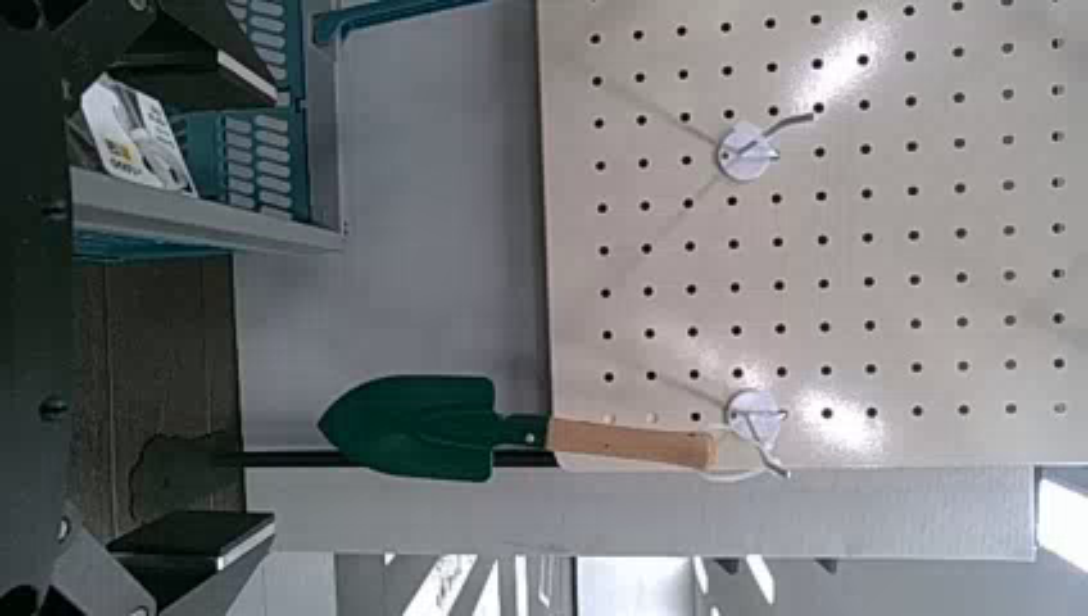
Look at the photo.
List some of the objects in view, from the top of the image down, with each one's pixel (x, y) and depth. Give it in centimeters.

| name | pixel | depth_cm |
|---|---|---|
| white hook | [748, 152] | 36.6 |
| teal plastic basket | [255, 160] | 31.9 |
| white pegboard | [868, 216] | 36.3 |
| white hook | [755, 417] | 37.1 |
| green garden trowel | [424, 427] | 32.2 |

